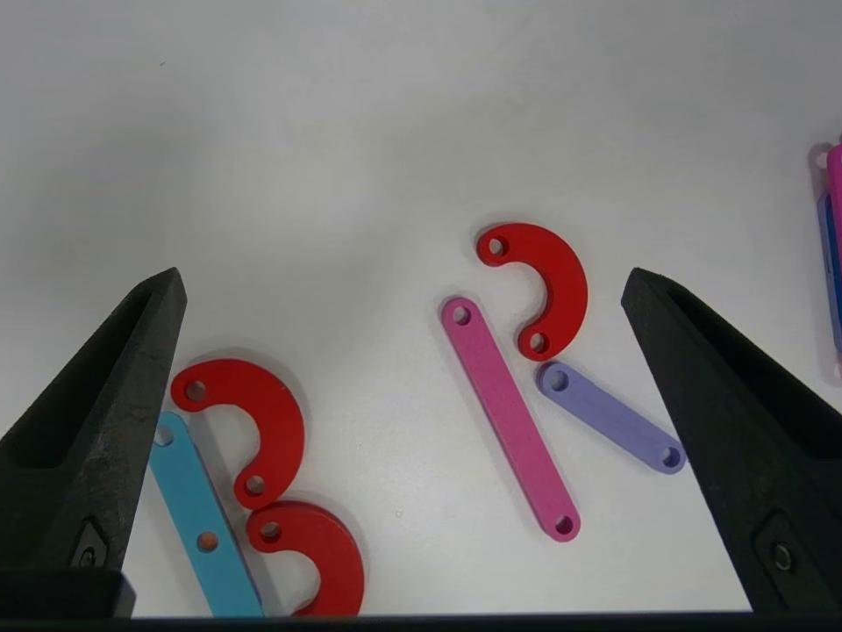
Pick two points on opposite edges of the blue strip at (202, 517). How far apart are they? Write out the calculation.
Real size: about 2.1 cm
Endpoints: (177, 528), (221, 510)
Apparent size = sqrt((221 - 177)^2 + (528 - 510)^2) = 48 px
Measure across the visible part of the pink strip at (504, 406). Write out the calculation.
Real size: about 13.2 cm
Endpoints: (451, 298), (569, 540)
Apparent size = sqrt((569 - 451)^2 + (540 - 298)^2) = 269 px
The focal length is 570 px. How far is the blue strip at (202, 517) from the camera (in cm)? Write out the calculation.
Distance = focal length * real size / apparent size = 570 * 2.1 / 48 = 24.9 cm
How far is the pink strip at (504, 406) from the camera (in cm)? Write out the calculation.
Distance = focal length * real size / apparent size = 570 * 13.2 / 269 = 28.0 cm
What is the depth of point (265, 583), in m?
0.260
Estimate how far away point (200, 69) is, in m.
0.263
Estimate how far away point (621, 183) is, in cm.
28.7
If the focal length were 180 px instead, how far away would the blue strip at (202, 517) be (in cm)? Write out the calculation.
Distance = focal length * real size / apparent size = 180 * 2.1 / 48 = 7.9 cm
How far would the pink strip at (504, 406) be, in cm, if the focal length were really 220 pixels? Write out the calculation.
Distance = focal length * real size / apparent size = 220 * 13.2 / 269 = 10.8 cm
